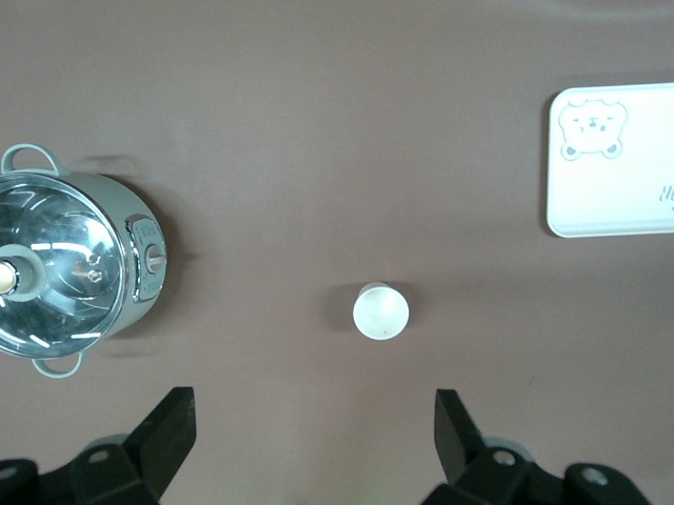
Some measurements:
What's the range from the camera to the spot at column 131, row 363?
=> 0.679 metres.
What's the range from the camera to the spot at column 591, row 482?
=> 0.094 metres.
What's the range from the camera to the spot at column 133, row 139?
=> 0.623 metres.
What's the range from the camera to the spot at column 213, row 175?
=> 0.630 metres.
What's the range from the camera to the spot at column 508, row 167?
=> 0.624 metres.
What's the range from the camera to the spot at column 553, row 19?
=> 0.592 metres.
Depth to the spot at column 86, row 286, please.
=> 0.577 metres.
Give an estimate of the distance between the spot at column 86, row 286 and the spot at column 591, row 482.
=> 0.640 metres.
